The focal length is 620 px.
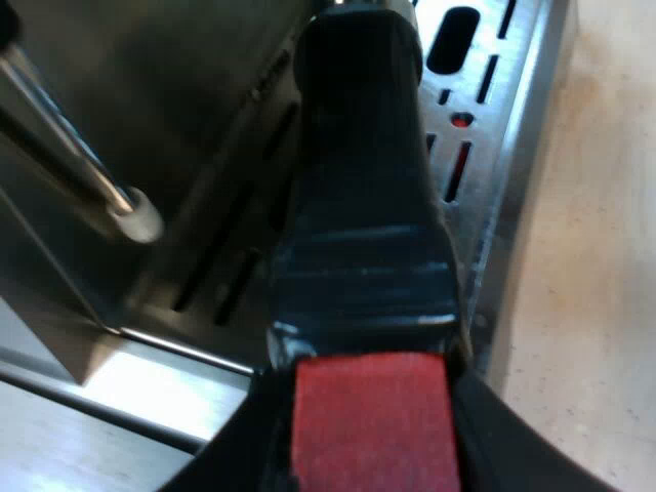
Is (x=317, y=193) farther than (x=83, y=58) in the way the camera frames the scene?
No

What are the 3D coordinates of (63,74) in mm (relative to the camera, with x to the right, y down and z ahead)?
(-71, -49, 164)

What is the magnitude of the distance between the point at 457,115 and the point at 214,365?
0.504 feet

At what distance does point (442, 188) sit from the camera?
0.248m

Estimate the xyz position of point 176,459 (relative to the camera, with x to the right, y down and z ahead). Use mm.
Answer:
(-47, 58, 184)

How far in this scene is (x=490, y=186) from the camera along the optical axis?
0.815ft

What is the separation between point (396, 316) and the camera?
0.083 m

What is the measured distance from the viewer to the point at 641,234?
302 mm

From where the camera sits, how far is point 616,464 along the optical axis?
0.774ft

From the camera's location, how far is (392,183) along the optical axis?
10.0 cm

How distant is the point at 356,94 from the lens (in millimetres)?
113

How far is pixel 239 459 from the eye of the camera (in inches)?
3.15

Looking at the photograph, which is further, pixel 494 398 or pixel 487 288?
pixel 487 288

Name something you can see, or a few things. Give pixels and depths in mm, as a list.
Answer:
- counter (595, 256): 295 mm
- handle (360, 205): 95 mm

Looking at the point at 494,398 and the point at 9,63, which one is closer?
the point at 494,398

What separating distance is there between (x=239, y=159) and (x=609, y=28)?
0.285 m

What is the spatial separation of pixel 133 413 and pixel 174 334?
2.8cm
